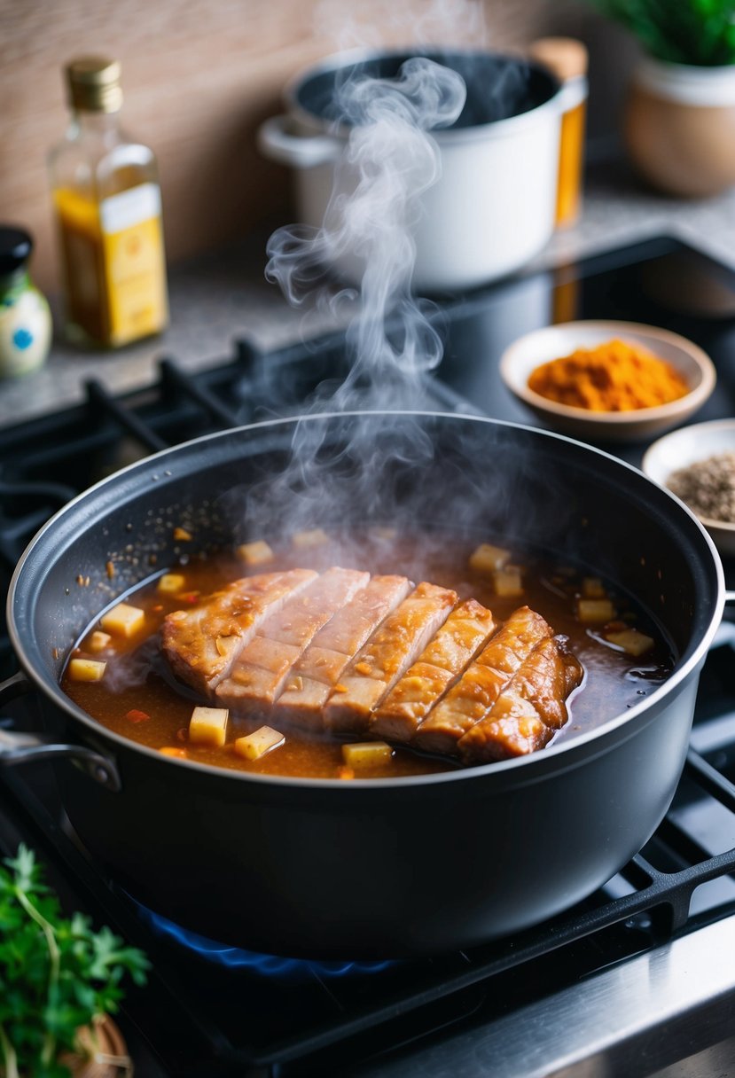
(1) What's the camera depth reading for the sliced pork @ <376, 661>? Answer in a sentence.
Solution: The camera is 35 inches from the sliced pork @ <376, 661>.
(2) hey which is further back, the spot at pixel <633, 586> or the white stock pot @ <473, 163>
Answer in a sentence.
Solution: The white stock pot @ <473, 163> is more distant.
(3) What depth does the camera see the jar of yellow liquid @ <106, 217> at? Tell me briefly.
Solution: Looks like 46 inches.
